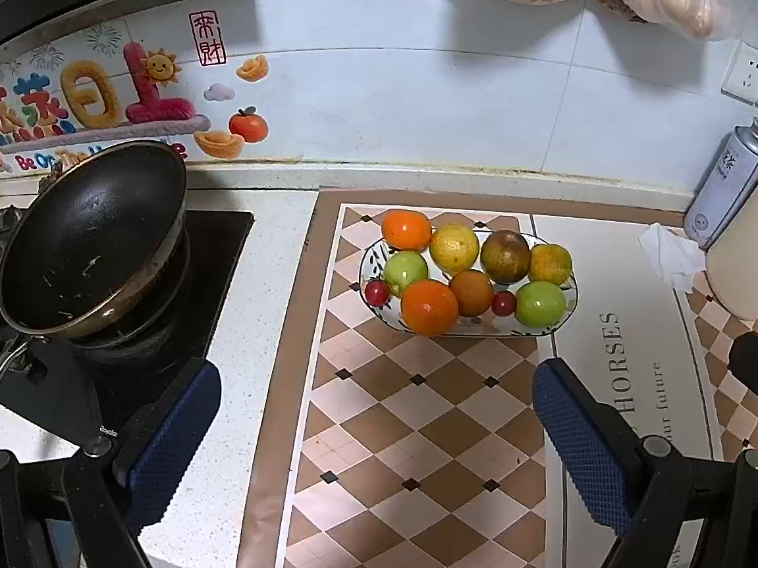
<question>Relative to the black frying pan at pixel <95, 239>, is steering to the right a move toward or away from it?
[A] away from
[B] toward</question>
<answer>A</answer>
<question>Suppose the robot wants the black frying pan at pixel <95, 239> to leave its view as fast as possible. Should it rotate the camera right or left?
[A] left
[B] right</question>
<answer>B</answer>
